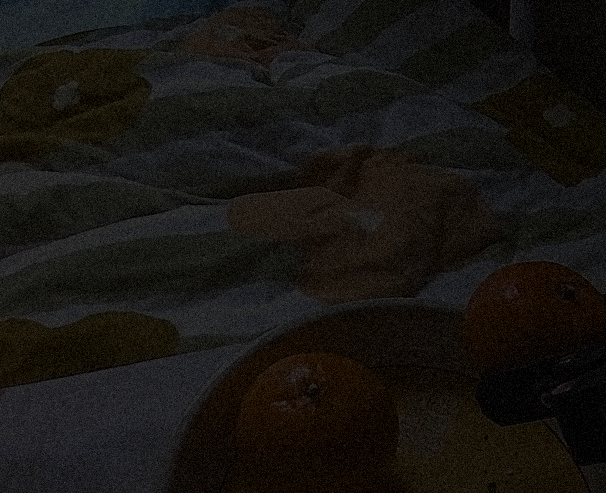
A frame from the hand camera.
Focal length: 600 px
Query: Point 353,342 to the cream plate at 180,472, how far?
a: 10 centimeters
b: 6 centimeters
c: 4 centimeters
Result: a
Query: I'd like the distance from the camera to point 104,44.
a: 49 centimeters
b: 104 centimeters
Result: b
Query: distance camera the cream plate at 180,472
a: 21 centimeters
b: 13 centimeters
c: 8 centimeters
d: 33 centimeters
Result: a
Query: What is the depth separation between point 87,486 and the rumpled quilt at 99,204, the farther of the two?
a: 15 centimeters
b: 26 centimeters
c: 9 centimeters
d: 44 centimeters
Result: d
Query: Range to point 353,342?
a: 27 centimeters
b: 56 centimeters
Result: a
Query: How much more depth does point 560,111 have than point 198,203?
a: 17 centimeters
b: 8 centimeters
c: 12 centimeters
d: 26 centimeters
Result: c
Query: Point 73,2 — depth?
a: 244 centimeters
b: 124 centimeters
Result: b
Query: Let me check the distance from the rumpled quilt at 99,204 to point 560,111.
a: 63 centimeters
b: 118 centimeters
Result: a
